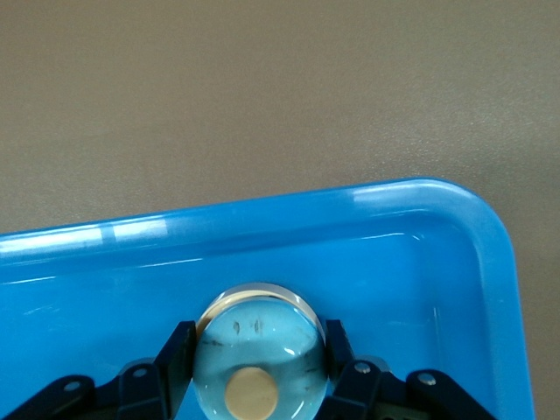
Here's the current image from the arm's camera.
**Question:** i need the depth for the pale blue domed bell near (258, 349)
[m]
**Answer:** ~0.133 metres

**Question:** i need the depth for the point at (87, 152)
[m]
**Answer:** ~0.173 metres

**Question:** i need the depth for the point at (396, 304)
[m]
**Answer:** ~0.162 metres

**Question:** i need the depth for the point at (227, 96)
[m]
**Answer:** ~0.168 metres

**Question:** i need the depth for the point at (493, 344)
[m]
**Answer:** ~0.133 metres

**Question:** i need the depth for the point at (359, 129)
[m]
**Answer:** ~0.165 metres

